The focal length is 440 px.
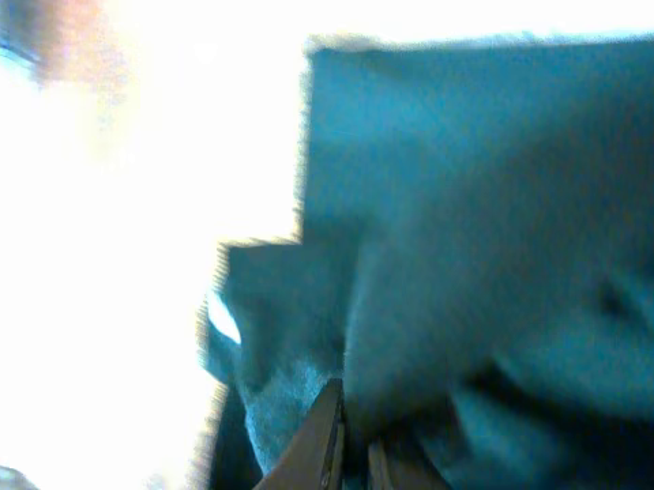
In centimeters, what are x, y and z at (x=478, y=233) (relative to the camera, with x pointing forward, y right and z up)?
(17.9, 6.3, 0.5)

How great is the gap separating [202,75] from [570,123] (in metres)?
0.212

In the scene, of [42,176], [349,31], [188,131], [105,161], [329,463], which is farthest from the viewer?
[42,176]

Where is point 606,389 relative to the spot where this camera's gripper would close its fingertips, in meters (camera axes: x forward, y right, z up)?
(0.073, 0.105, -0.023)

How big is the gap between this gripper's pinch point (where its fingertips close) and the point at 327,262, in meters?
0.140

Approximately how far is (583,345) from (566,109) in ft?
0.301

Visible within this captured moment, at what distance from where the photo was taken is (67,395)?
47.8 cm

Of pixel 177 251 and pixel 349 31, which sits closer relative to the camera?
pixel 349 31

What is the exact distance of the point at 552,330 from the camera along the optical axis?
172mm

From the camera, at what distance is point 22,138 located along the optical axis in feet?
1.385

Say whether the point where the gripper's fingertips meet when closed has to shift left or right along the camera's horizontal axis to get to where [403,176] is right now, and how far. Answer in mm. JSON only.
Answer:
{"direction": "right", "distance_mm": 30}

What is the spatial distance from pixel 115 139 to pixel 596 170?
32.1 cm

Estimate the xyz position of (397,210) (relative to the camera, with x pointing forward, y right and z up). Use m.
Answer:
(0.200, 0.032, 0.016)

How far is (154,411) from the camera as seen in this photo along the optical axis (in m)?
0.383

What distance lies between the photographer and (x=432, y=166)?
0.625ft

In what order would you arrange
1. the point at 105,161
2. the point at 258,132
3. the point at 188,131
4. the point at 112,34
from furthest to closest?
the point at 105,161 > the point at 112,34 > the point at 188,131 > the point at 258,132

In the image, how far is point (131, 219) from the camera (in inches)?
13.68

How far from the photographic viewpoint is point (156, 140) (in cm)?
31.2

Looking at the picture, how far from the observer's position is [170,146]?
0.305m

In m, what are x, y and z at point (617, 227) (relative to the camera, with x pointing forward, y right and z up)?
(0.156, 0.108, 0.006)

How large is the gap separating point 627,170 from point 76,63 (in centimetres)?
37.7

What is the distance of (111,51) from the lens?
323mm

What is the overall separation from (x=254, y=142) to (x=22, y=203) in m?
0.316

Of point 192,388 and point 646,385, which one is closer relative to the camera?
point 646,385

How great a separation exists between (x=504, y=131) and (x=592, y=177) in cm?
3.7

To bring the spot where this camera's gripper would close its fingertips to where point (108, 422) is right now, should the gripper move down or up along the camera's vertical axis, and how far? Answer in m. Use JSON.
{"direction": "down", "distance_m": 0.136}

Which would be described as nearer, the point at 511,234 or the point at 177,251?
the point at 511,234
